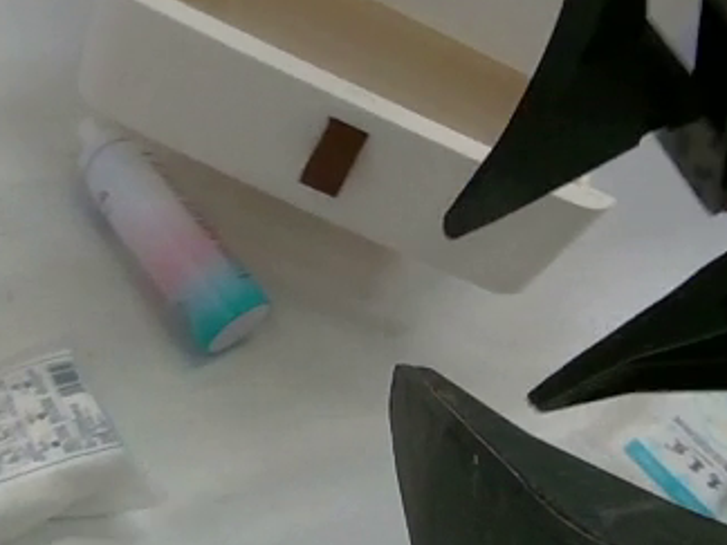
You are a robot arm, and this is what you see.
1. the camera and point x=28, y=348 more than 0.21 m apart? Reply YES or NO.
YES
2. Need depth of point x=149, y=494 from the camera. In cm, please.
41.4 cm
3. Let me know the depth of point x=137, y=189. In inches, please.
18.5 in
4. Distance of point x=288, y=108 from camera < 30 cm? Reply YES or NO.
NO
